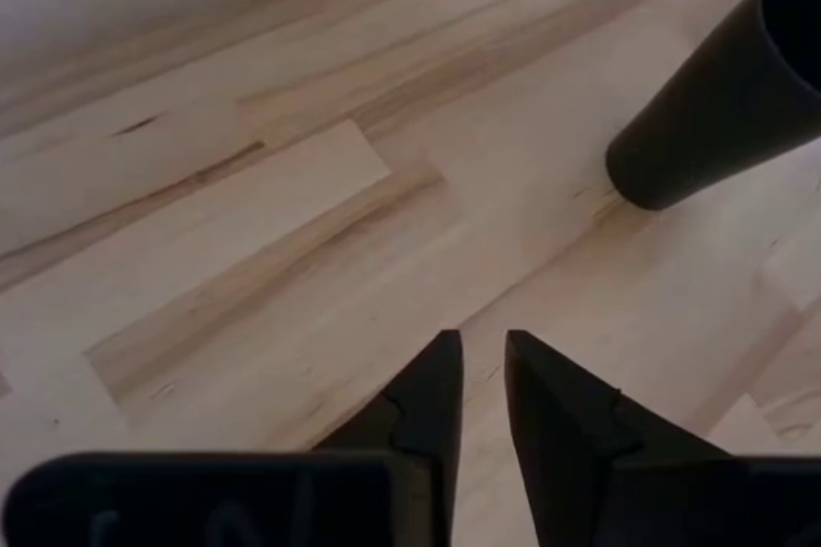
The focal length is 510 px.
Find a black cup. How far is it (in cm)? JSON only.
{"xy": [721, 121], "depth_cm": 25.0}
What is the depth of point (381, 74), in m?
0.31
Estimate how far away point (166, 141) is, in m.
0.27
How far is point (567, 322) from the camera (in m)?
0.30
